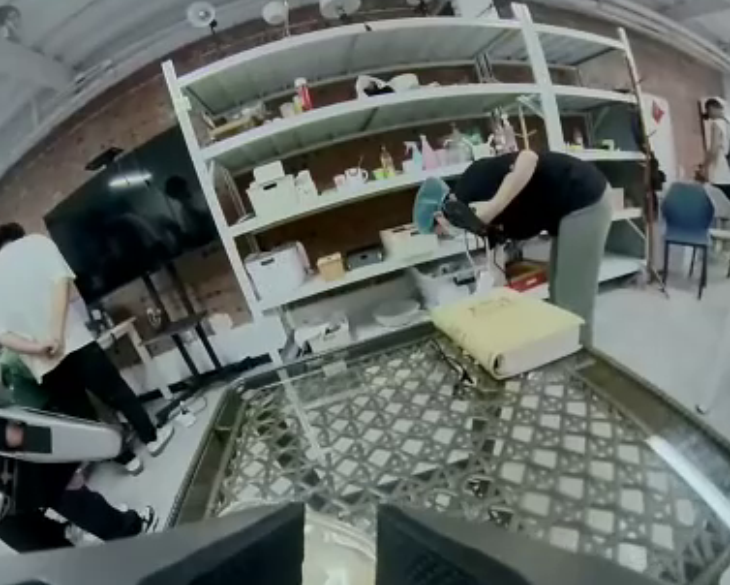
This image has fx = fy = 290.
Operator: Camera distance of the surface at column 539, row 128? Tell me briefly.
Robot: Approximately 1.96 m.
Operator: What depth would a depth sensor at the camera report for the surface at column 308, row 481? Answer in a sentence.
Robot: I'd say 0.29 m.
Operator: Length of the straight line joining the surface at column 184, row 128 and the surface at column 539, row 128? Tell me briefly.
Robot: approx 2.25 m
